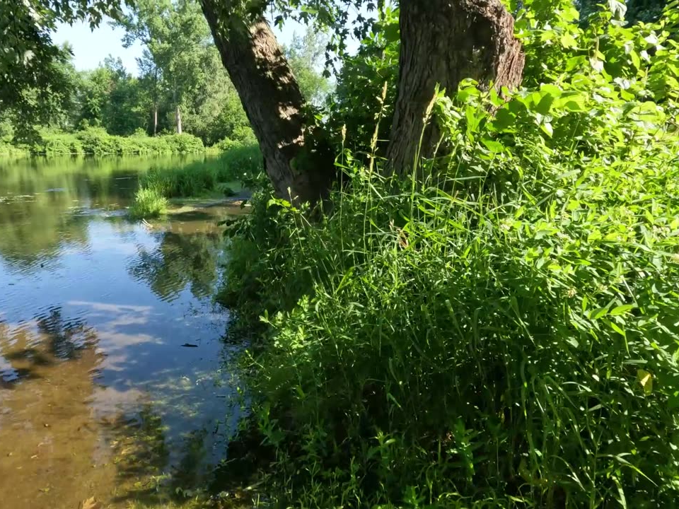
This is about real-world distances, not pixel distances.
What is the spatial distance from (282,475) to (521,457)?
1.37 m

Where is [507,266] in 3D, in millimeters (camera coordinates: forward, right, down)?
(2021, 634, 47)

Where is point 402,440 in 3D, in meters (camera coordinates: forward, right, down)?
(2.28, 0.27, 0.81)

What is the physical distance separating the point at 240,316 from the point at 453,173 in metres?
3.23

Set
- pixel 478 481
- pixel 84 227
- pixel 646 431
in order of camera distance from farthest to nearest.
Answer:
pixel 84 227 > pixel 478 481 > pixel 646 431

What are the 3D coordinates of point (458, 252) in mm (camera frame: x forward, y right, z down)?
(2319, 519, -11)

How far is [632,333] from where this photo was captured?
5.60ft

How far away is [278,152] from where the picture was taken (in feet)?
14.3

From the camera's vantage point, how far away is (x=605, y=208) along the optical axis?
2.23 metres

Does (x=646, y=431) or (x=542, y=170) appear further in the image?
(x=542, y=170)

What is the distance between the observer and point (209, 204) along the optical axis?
13975mm

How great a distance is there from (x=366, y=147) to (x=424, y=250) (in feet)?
6.10

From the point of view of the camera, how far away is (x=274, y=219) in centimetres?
385

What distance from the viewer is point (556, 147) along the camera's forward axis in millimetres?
2740

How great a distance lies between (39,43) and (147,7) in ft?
136

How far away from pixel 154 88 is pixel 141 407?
2059 inches

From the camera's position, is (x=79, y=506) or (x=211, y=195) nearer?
(x=79, y=506)

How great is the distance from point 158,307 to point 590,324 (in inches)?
211

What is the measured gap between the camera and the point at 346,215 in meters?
3.02

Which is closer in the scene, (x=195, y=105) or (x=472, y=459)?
(x=472, y=459)

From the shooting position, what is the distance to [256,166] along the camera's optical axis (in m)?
13.3

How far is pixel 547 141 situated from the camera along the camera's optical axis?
2742 millimetres

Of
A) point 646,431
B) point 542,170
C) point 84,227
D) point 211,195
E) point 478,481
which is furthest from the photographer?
point 211,195
